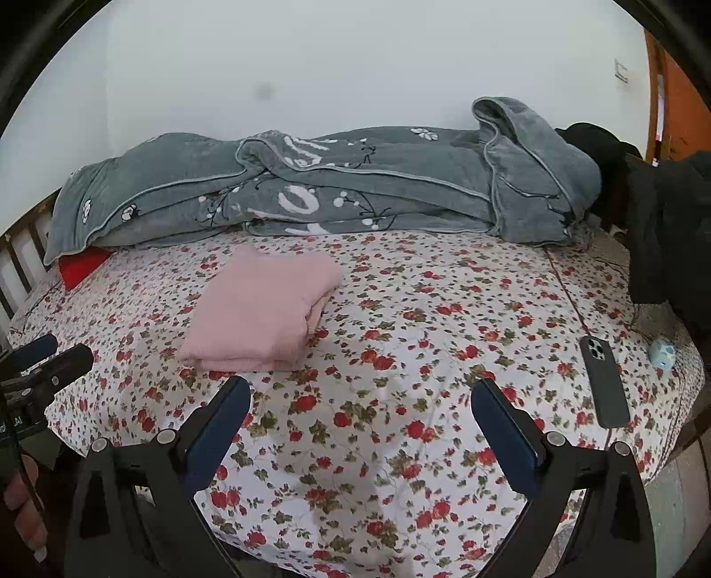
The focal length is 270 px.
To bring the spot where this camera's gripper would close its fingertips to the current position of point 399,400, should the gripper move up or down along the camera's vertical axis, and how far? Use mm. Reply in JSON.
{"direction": "down", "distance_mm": 69}

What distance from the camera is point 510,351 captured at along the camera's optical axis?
0.314 meters

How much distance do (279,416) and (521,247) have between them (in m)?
0.592

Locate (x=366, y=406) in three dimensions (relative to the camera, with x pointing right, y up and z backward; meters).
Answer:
(0.005, -0.110, -0.274)

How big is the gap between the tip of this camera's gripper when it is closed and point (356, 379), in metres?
0.177

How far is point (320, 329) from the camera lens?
0.369 metres

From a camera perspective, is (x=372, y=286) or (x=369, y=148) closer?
(x=372, y=286)

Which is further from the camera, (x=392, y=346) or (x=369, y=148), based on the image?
(x=369, y=148)

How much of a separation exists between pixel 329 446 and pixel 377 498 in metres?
0.074

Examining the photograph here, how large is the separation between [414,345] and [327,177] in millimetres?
430

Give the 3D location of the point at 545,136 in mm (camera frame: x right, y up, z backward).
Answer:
(431, 389, -449)

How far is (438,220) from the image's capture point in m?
0.586

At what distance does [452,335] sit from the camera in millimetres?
340

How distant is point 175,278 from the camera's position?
50.2 cm

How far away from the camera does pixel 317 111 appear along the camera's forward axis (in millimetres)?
705

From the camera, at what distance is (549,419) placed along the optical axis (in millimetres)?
235

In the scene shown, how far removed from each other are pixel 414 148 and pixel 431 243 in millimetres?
261

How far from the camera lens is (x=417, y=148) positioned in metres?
0.596

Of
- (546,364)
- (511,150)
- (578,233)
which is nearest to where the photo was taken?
(546,364)

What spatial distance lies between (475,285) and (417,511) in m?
0.358

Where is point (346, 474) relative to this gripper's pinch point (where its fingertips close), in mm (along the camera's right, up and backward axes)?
(-17, -133, -101)

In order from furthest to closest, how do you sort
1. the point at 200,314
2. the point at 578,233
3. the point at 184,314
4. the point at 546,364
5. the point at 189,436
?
the point at 578,233 > the point at 184,314 > the point at 200,314 > the point at 546,364 > the point at 189,436

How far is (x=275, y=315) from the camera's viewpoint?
0.312m

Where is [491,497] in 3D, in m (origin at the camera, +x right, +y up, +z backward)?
(0.131, -0.198, -0.202)

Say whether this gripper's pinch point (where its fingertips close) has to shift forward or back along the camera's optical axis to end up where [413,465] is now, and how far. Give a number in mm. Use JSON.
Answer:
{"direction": "forward", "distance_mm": 102}

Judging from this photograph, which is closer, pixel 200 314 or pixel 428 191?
pixel 200 314

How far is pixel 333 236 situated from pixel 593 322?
0.554 metres
